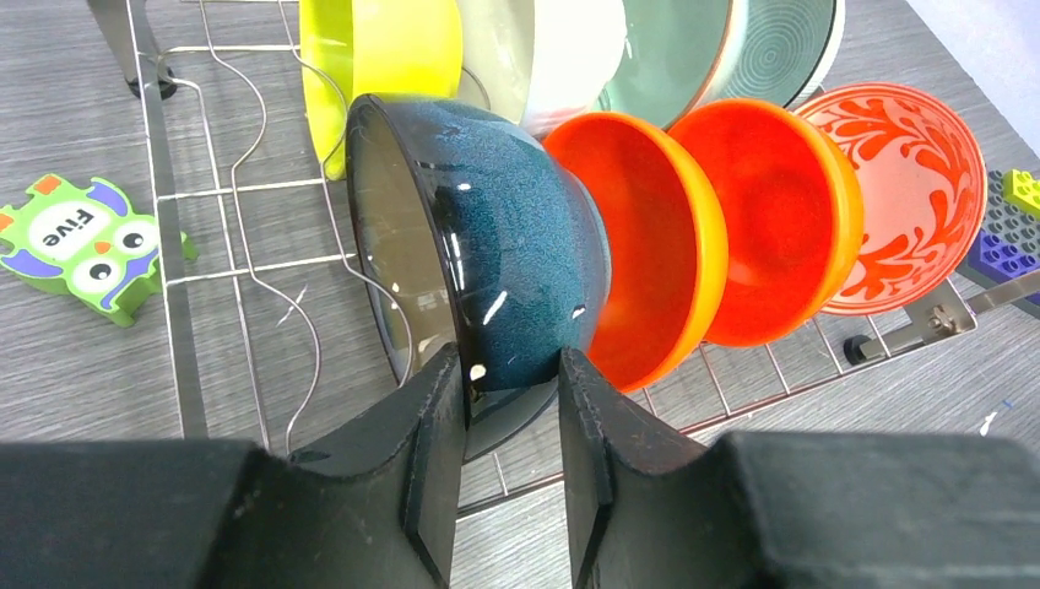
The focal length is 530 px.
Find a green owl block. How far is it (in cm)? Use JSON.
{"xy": [81, 242], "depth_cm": 23.4}
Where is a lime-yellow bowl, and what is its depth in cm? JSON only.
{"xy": [384, 43], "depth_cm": 18.4}
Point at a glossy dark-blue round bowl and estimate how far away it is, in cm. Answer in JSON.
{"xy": [482, 236], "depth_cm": 12.4}
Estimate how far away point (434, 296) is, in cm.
20.8
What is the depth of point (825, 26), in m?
0.267
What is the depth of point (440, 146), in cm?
12.8
